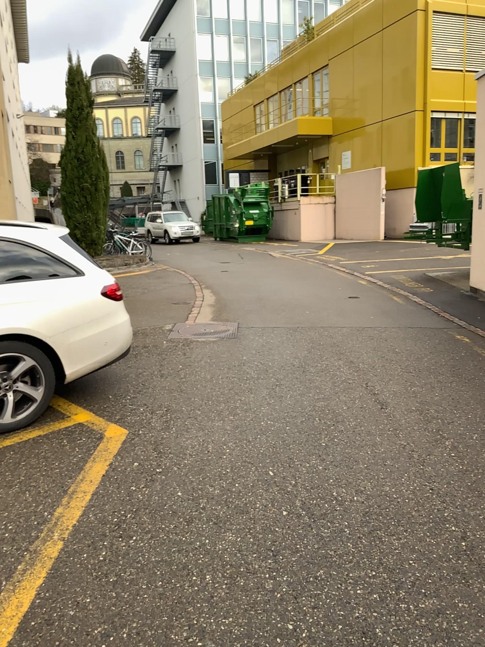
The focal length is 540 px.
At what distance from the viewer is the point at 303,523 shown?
2.66 m

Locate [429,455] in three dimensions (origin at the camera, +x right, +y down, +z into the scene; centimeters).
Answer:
(116, 86, 334)

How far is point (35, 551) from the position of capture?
246cm

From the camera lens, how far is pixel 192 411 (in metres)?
4.05

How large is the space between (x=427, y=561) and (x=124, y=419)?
2.32 m

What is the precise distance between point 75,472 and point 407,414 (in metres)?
2.33

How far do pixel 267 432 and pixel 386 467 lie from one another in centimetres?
86

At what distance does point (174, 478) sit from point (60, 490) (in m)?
0.62

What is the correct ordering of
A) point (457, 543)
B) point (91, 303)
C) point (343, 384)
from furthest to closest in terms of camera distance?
point (343, 384) > point (91, 303) > point (457, 543)

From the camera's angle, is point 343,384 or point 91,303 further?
point 343,384

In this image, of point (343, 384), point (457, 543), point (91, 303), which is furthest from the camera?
point (343, 384)

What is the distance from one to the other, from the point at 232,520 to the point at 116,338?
2097 mm

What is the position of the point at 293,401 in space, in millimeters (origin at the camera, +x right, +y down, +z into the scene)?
(404, 669, 4227)

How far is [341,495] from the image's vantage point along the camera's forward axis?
2.90 m

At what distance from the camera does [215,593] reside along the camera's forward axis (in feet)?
7.20

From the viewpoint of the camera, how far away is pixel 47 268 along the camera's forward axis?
418cm

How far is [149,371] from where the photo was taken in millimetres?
4883

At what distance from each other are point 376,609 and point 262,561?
520 millimetres

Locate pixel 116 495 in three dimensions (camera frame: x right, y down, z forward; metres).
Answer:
(-0.68, 0.97, 2.92)

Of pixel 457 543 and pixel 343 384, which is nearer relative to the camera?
pixel 457 543

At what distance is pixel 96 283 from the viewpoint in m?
4.16

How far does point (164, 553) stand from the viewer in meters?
2.44
